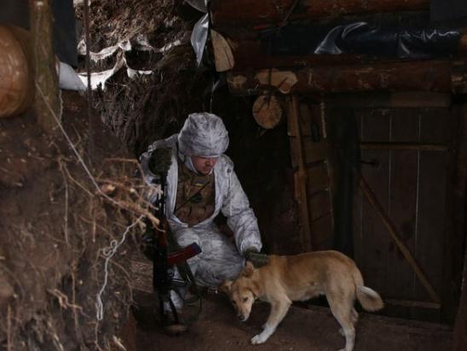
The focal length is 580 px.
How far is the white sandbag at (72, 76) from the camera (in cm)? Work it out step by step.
Edge pixels: (62, 61), (62, 89)
Physical size ≈ 15.8 cm
Size in the image = 89 - 61 = 28 px
Distance from the camera = focal length * physical size / size in the image = 580 * 15.8 / 28 = 327.3 cm
